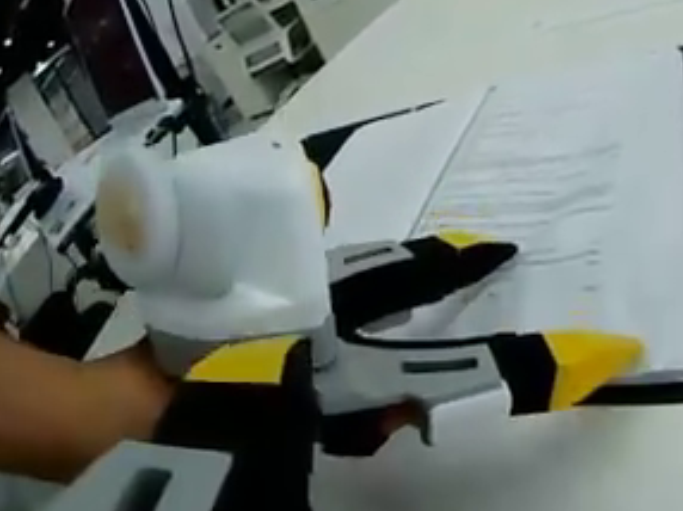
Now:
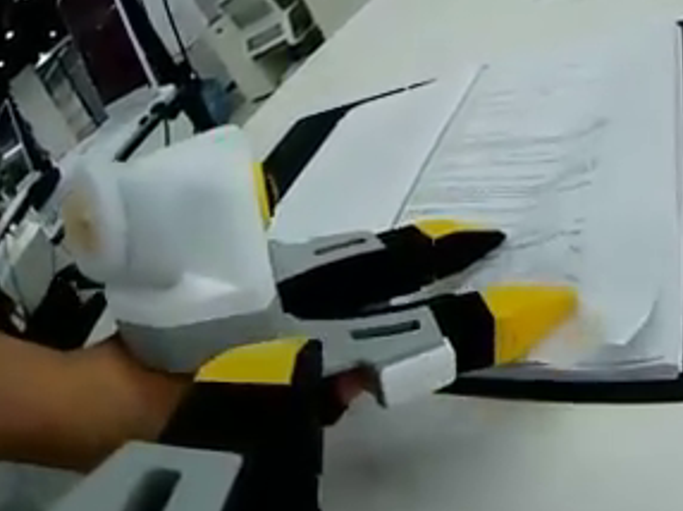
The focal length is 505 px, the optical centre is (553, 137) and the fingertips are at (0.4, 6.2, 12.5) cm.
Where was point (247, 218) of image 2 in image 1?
[305, 224]
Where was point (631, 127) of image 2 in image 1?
[638, 149]
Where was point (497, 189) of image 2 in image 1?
[509, 206]
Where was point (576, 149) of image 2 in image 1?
[586, 169]
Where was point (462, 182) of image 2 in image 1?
[474, 199]
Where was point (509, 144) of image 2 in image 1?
[520, 163]
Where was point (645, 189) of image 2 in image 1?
[654, 209]
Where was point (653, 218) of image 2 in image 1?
[661, 236]
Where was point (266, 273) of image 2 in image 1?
[322, 287]
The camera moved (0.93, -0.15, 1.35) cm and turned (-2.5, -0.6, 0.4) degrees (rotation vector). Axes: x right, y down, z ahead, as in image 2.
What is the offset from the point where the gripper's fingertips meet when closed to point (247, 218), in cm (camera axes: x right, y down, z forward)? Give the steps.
In image 1: (305, 224)
Lens distortion: too large to triangulate
Estimated depth ≈ 13.4 cm
Right of the camera ≈ -9.5 cm
Down from the camera ≈ 2.5 cm
From the fingertips = (right, down, depth) - fingertips = (-9.5, 2.5, 13.4) - (0.4, 6.2, 12.5) = (-9.9, -3.7, 0.9) cm
Would the fingertips close on that exact spot? no
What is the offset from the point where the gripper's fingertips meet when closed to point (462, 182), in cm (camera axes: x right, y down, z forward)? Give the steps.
In image 1: (474, 199)
Lens distortion: small
With the camera's turn undone = (474, 199) rotated by (2.5, 0.6, -0.4) degrees = (480, 177)
Disparity in x = 480 - 462 = 18 px
Pixels from centre = 480 - 553 = -73 px
Depth = (focal length * move right - pixels from centre * move ahead) / disparity = (505 * 0.93 - (-73) * 1.35) / 18 = (469.65 - (-98.55)) / 18 = 568.2 / 18 = 31.6 cm
Right of the camera = (x - centre x) * depth / focal length = (462 - 553) * 31.6 / 505 = -5.7 cm
Down from the camera = (y - centre y) * depth / focal length = (182 - 137) * 31.6 / 505 = 2.8 cm
From the fingertips = (right, down, depth) - fingertips = (-5.7, 2.8, 31.6) - (0.4, 6.2, 12.5) = (-6.1, -3.4, 19.1) cm
Would the fingertips close on that exact spot? no
